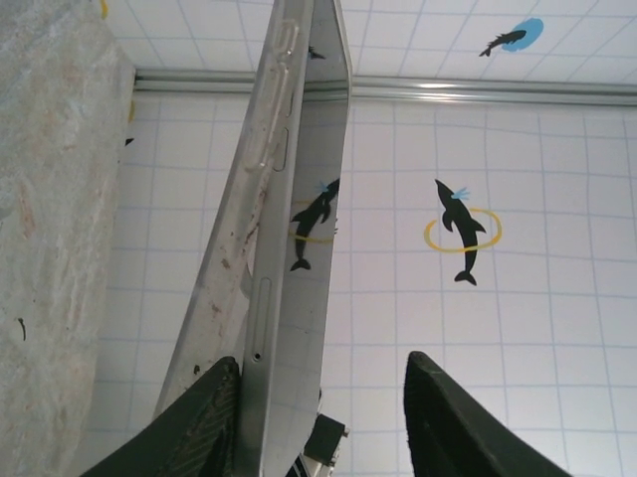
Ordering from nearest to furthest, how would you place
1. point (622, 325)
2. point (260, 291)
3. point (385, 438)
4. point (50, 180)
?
point (260, 291), point (50, 180), point (385, 438), point (622, 325)

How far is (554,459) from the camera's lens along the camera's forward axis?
60.6 cm

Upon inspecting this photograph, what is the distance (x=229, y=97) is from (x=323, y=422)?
2.032ft

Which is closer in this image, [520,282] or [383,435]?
[383,435]

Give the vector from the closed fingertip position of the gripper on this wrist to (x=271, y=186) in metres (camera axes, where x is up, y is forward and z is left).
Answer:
(0.048, 0.013, 0.014)

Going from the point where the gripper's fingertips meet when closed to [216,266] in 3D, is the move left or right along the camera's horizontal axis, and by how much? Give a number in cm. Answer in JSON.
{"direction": "left", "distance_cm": 2.9}

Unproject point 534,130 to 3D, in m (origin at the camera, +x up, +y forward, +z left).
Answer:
(0.201, 0.709, -0.399)

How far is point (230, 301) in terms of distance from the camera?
10.7 cm

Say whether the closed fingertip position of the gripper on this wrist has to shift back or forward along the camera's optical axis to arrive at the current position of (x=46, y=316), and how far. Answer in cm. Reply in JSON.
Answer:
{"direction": "forward", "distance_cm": 33.3}

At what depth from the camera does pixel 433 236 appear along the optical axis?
0.666 meters

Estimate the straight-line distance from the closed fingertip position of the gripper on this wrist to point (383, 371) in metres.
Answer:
0.564

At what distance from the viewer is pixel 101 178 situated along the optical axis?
1.763ft

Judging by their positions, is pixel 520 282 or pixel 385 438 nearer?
pixel 385 438

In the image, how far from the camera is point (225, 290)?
10.7cm

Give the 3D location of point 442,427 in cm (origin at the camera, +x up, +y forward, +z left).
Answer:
(-3.3, 6.8, -2.2)

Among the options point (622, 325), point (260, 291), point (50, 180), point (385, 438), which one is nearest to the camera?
point (260, 291)

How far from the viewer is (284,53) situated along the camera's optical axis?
0.378 feet

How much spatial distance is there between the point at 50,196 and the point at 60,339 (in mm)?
168

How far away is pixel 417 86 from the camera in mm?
688

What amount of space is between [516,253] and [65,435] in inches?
27.92

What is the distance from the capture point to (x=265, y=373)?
0.095 metres

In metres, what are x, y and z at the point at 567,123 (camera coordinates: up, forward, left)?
(0.216, 0.713, -0.463)

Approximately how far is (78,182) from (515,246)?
670mm

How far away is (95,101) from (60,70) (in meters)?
0.075

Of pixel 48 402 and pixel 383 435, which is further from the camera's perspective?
pixel 383 435

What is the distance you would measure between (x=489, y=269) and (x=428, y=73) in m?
0.355

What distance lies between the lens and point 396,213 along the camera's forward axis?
67.1 cm
